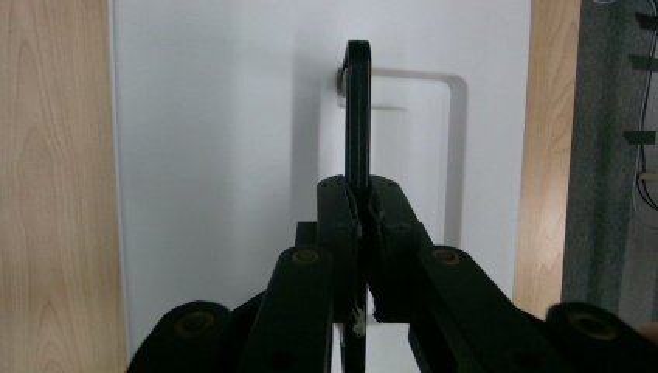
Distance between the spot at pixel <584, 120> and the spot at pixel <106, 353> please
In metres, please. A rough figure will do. Looks like 1.39 m.
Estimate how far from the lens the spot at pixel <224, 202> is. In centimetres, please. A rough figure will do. It's 27 cm away.
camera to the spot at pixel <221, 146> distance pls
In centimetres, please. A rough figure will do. Roughly 27 cm from the viewpoint.
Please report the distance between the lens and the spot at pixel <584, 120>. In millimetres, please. I'd say 1119 mm.
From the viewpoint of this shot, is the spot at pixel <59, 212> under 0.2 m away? nope
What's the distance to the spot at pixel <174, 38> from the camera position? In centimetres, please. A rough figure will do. Looks like 25 cm.
